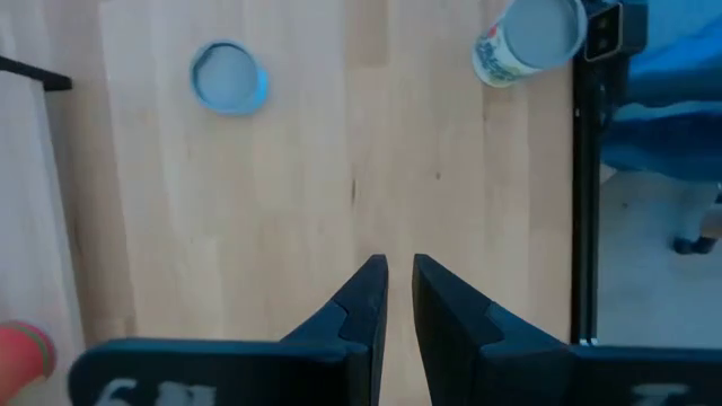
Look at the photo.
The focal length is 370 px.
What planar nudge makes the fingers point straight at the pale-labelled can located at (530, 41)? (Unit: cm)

right 12.6, then up 8.2

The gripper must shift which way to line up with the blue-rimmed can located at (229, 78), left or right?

left

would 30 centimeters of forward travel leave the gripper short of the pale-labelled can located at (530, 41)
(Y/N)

N.

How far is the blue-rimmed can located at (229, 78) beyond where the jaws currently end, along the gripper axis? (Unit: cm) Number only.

26.5

